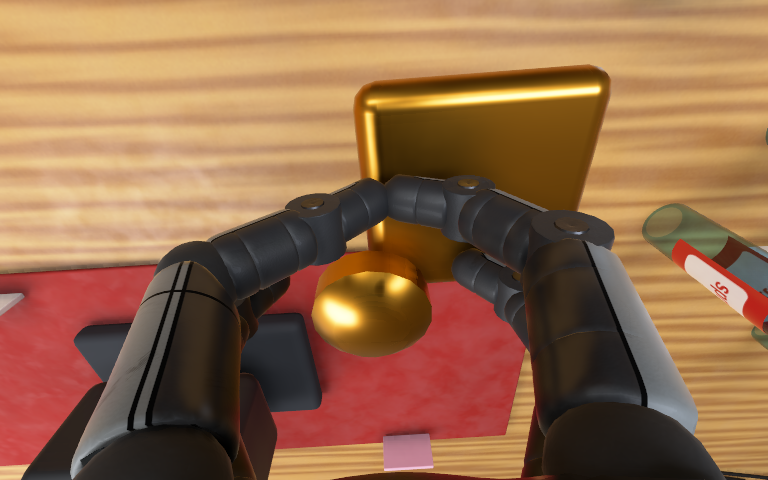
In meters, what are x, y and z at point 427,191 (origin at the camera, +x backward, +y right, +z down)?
(-0.107, 0.014, -0.015)

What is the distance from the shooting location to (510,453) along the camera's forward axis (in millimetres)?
748

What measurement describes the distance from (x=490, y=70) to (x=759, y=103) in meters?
0.303

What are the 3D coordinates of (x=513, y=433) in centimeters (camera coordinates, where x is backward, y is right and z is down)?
(-70.6, 26.6, 39.7)

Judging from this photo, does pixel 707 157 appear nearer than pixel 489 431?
Yes

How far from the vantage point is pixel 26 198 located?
1.335 feet

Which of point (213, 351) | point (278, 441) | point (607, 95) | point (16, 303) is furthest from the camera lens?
point (278, 441)

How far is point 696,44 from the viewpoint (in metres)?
0.343

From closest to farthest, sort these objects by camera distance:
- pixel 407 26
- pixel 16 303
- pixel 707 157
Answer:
pixel 407 26 → pixel 707 157 → pixel 16 303

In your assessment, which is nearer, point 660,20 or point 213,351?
point 213,351

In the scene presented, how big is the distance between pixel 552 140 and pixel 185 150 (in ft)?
1.276

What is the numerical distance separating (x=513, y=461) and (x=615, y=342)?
35.38 inches

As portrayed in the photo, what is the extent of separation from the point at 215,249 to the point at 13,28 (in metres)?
0.434

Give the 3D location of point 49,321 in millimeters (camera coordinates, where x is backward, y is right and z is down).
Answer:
(-493, -479, 117)

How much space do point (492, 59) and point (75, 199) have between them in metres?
0.498

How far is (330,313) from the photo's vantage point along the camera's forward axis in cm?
13.8

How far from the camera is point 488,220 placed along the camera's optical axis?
9.2 centimetres

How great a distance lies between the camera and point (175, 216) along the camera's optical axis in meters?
0.425

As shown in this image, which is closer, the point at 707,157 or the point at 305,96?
the point at 305,96

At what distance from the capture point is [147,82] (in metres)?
0.346

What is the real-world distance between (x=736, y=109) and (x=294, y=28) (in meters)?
0.478

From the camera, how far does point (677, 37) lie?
1.113ft

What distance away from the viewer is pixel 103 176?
396 mm
